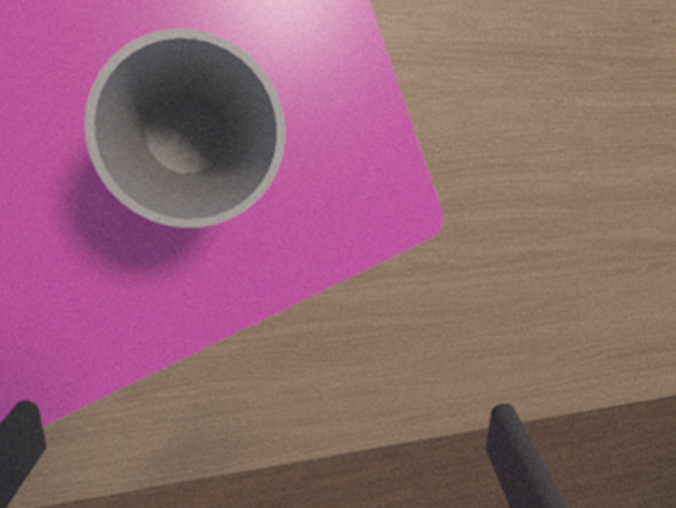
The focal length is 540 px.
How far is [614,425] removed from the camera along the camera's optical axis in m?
1.416

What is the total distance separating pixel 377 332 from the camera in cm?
33.2

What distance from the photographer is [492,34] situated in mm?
312

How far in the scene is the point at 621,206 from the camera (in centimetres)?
36.2

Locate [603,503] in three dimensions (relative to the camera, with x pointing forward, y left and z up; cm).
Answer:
(146.1, -69.7, -65.3)

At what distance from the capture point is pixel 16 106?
0.251 m

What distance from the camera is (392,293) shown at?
1.080ft

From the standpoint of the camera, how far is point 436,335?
34.4 centimetres

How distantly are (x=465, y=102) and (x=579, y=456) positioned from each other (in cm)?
135.5

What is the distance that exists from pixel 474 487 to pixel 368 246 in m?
1.204

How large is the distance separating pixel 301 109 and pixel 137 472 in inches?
8.91

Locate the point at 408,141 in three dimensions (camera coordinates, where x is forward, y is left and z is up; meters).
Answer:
(0.310, -0.041, 0.065)

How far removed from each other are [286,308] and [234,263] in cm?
4.1

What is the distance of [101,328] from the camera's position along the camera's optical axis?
28.4cm
